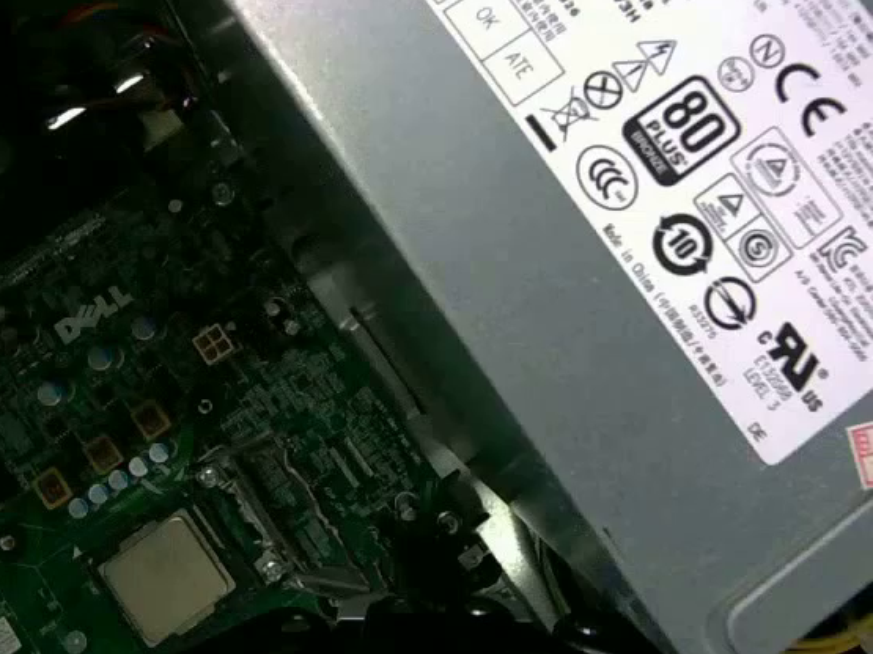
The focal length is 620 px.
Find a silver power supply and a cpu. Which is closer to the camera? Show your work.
Silver power supply: at (574, 224), depth ≈ 6.9 cm
Cpu: at (165, 576), depth ≈ 19.3 cm
Comparison: 6.9 < 19.3
Closer: silver power supply
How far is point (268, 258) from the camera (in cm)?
20.9
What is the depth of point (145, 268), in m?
0.206
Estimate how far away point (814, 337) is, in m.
0.069
